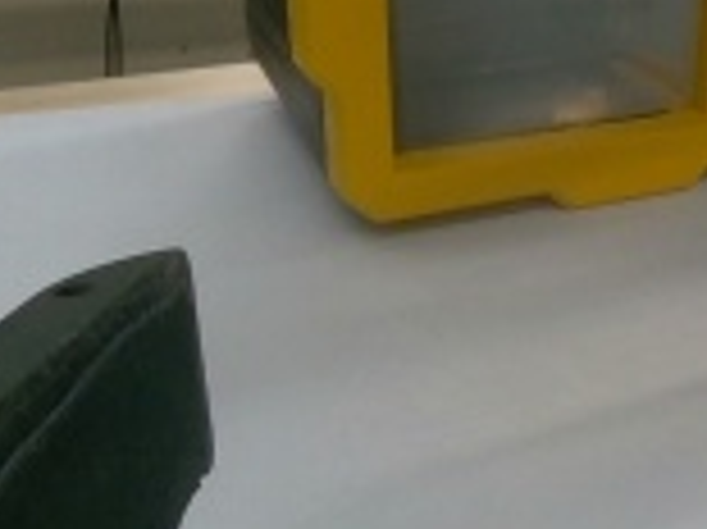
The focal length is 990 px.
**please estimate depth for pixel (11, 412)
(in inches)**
I'd say 3 inches.

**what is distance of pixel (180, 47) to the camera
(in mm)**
Looks like 1514 millimeters.

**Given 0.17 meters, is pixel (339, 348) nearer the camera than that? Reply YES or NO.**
NO.

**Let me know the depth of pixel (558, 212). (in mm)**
That's 333 millimeters.

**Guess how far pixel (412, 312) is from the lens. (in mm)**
Estimated at 286 millimeters.

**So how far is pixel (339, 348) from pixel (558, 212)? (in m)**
0.10 meters or so.

